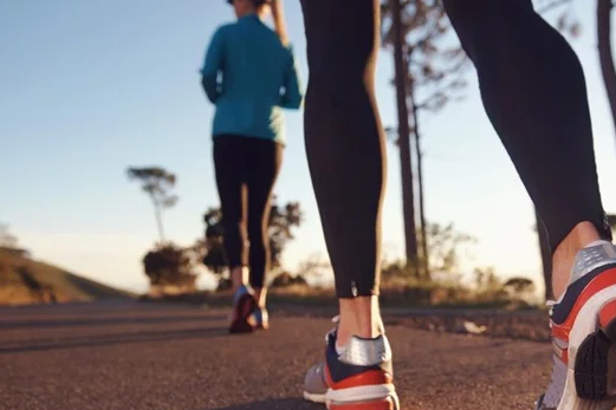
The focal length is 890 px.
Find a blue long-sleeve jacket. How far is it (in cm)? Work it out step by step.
Position in the image: (251, 79)
Edges: (240, 19), (260, 137)
Apparent size = sqrt((260 - 240)**2 + (137 - 19)**2) = 120 px
True size ~ 58.5 cm
Depth = focal length * true size / apparent size = 890 * 58.5 / 120 = 433.9 cm
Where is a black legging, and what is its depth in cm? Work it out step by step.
Position in the image: (246, 199)
Edges: (244, 137), (253, 286)
Apparent size = sqrt((253 - 244)**2 + (286 - 137)**2) = 149 px
True size ~ 73.7 cm
Depth = focal length * true size / apparent size = 890 * 73.7 / 149 = 440.2 cm
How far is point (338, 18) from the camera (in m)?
2.060
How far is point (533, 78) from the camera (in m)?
1.859
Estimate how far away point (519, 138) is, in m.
1.857
